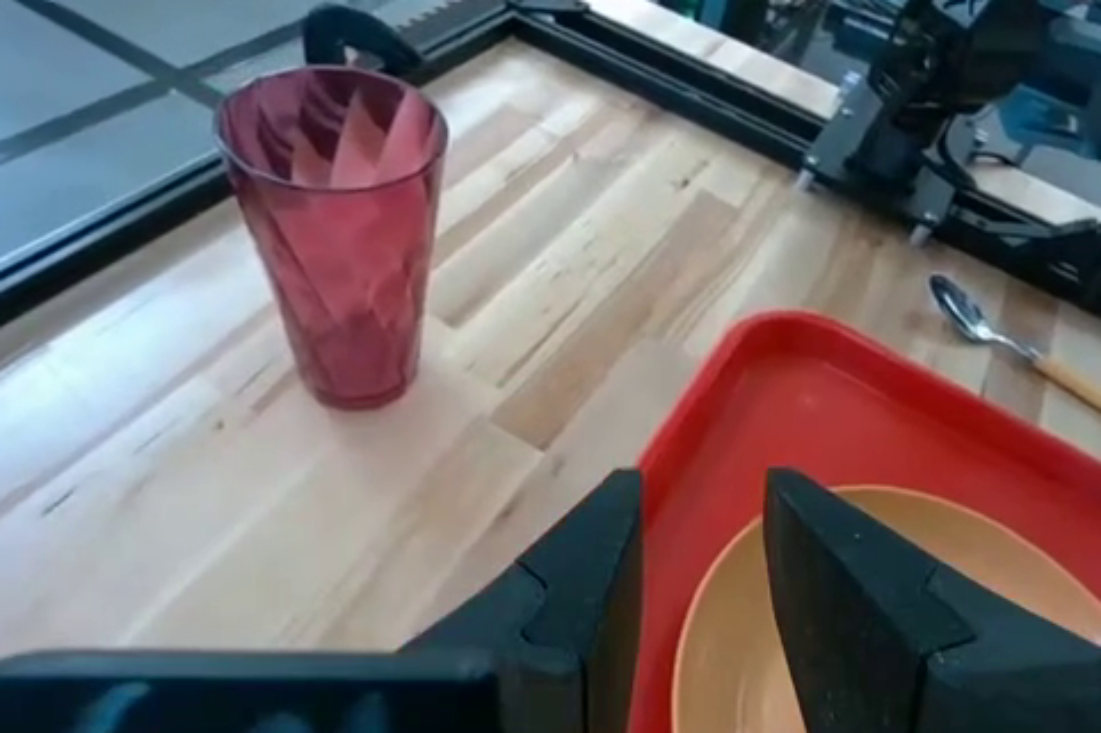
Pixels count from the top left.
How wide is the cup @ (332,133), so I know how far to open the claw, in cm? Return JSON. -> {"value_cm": 8.2}
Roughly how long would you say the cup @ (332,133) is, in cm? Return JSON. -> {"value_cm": 16.6}
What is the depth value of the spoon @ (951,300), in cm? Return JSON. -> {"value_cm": 56.6}
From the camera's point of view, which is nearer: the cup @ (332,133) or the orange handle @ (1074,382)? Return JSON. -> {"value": "cup"}
